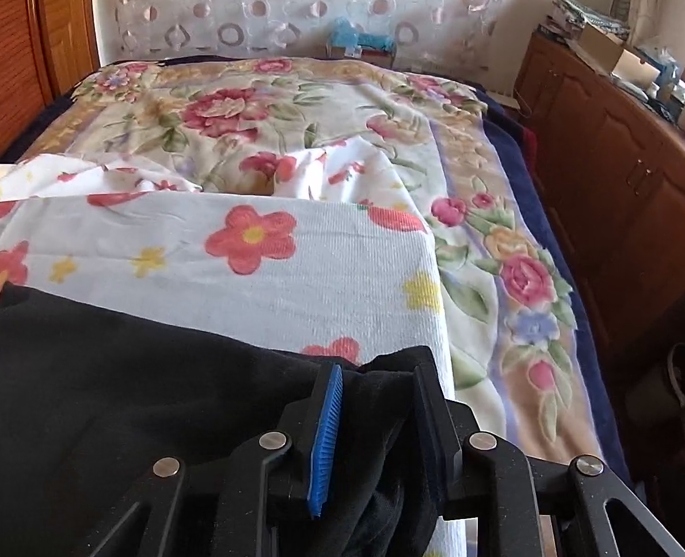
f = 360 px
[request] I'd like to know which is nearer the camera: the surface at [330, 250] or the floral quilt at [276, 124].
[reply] The surface at [330, 250]
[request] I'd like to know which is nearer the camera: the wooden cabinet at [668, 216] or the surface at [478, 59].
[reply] The wooden cabinet at [668, 216]
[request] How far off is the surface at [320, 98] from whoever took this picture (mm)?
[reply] 878 mm
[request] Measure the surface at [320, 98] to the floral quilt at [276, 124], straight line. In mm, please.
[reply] 179 mm
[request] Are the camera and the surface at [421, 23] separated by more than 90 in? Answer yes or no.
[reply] No
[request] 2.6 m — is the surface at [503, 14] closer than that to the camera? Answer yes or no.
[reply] Yes
